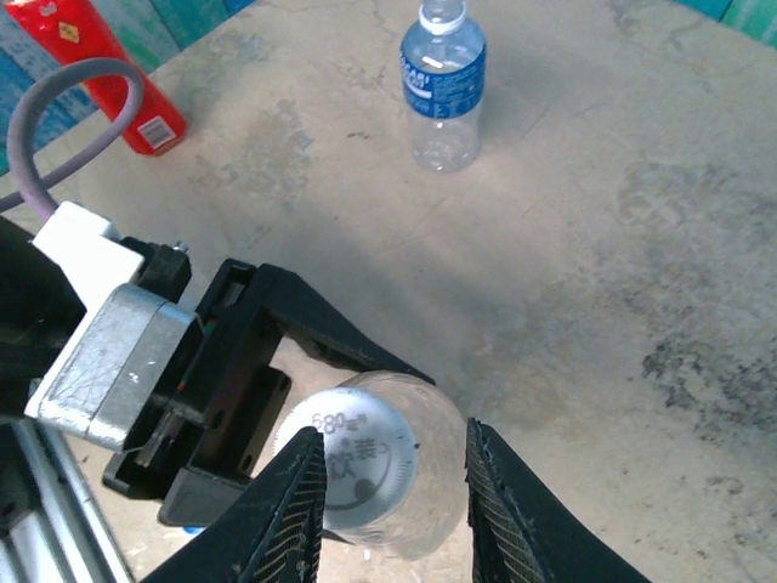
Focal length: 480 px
If the slim red bottle seen at (68, 27) and the white cap seen at (370, 452) were accidentally swapped, on which side of the slim red bottle seen at (68, 27) would the white cap seen at (370, 452) then be, right or left?
Answer: left
If the robot clears objects from right to left in the image, which does it pick first, the slim red bottle seen at (68, 27) or the white cap seen at (370, 452)?
Answer: the white cap
